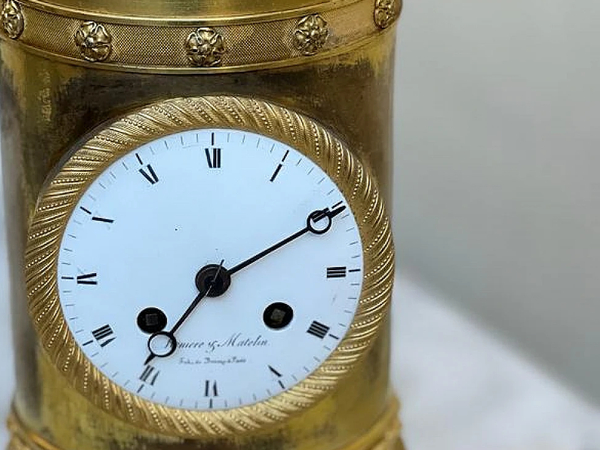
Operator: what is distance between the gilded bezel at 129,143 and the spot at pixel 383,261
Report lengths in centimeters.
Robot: 8.2 centimeters
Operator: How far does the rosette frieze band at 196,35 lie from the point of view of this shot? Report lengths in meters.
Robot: 0.676 meters
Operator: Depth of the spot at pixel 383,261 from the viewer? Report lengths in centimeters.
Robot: 71.8 centimeters
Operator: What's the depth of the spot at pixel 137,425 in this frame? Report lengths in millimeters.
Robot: 723 millimeters
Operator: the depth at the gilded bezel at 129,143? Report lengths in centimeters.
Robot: 68.7 centimeters
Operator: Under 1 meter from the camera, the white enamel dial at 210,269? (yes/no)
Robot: Yes
